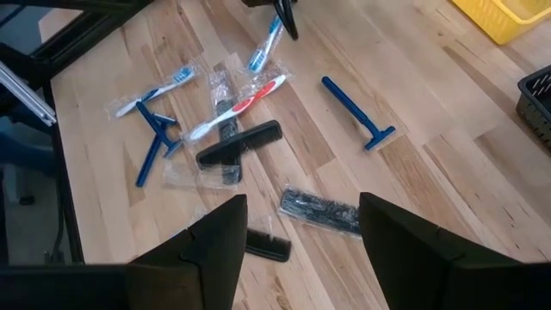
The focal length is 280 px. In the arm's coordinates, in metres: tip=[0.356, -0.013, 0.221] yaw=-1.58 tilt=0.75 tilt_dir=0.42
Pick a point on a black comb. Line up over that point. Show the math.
Black comb: pixel (220, 153)
Going straight down, the gripper lands at: (362, 230)
Offset right in the picture ~ -0.181 m
Offset up in the picture ~ 0.104 m
Picture right, in the arm's axes = (cos(yaw), sin(yaw)) = (cos(-1.58), sin(-1.58)) = (-0.009, -1.000)
Picture up, in the arm's axes = (-sin(yaw), cos(yaw)) = (1.000, -0.009)
Move = offset right * picture right + offset up * picture up = -0.181 * (-0.009, -1.000) + 0.104 * (1.000, -0.009) = (0.106, 0.180) m
Goal = tip + move = (0.356, -0.013) + (0.106, 0.180) = (0.462, 0.167) m
Length of the move = sqrt(0.106**2 + 0.180**2) = 0.209 m
Already lined up (within 0.02 m)? 0.209 >= 0.02, so no
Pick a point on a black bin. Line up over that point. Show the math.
Black bin: pixel (535, 85)
Going straight down, the gripper lands at: (362, 230)
Offset right in the picture ~ 0.171 m
Offset up in the picture ~ 0.127 m
Picture right, in the arm's axes = (cos(yaw), sin(yaw)) = (cos(-1.58), sin(-1.58)) = (-0.009, -1.000)
Picture up, in the arm's axes = (-sin(yaw), cos(yaw)) = (1.000, -0.009)
Move = offset right * picture right + offset up * picture up = 0.171 * (-0.009, -1.000) + 0.127 * (1.000, -0.009) = (0.125, -0.172) m
Goal = tip + move = (0.356, -0.013) + (0.125, -0.172) = (0.481, -0.185) m
Length of the move = sqrt(0.125**2 + (-0.172)**2) = 0.213 m
Already lined up (within 0.02 m)? 0.213 >= 0.02, so no
